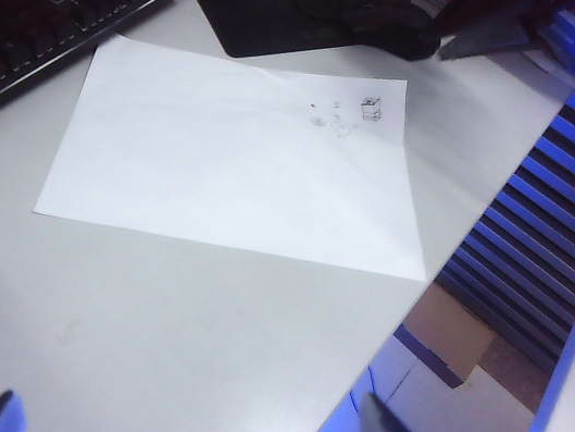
Someone sees this photo directly on a screen. Which half, right or left, should they look at to find the part of the paper at (191, 146)?
=> Left
Pushing the paper at (191, 146) from its right side in the image, would it travel toward the edge or the middle of the photo?
=> The edge
